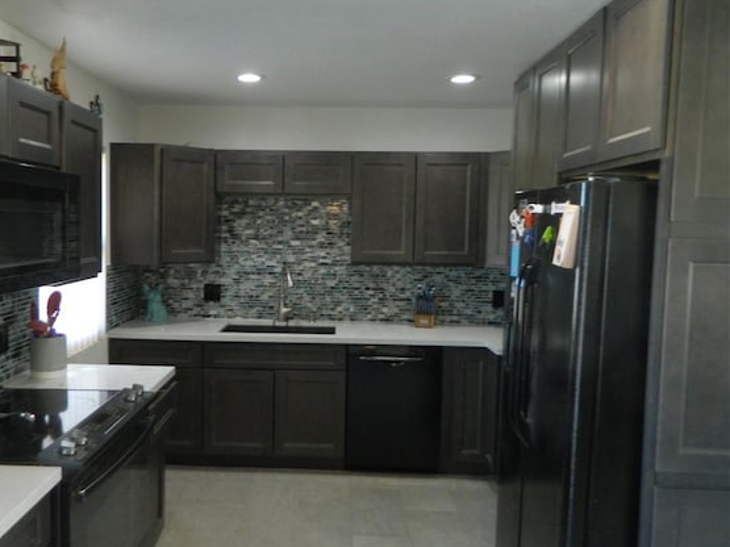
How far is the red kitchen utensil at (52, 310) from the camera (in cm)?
265.8
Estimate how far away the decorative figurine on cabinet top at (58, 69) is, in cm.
243.6
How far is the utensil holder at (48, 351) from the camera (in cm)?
261.5
